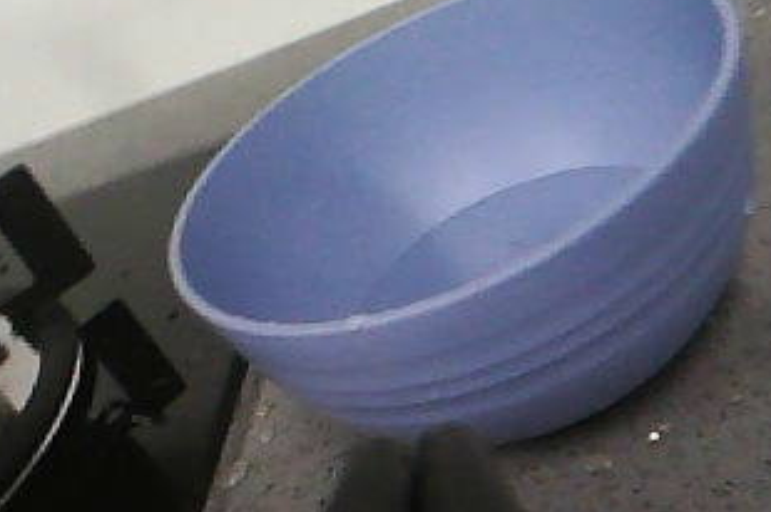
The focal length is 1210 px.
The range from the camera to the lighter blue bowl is 0.36 m.
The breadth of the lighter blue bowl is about 0.12 m.
